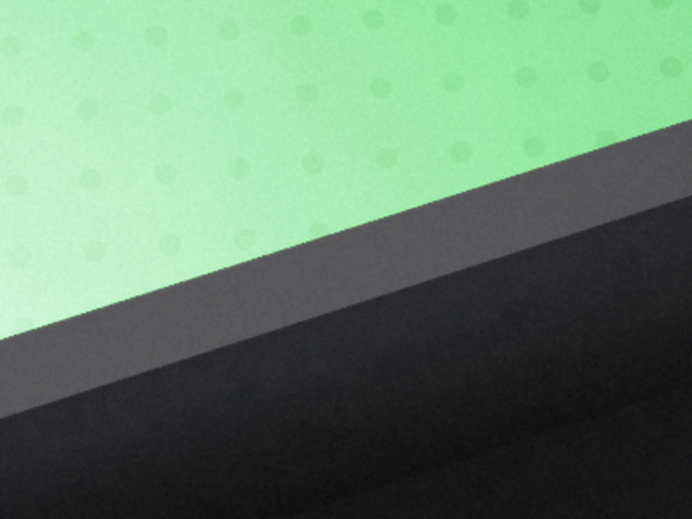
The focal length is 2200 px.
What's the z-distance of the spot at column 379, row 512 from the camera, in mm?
451 millimeters
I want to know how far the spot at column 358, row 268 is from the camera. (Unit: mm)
292 millimeters
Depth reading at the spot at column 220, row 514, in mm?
418 millimeters
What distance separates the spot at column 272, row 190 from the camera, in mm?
472 millimeters
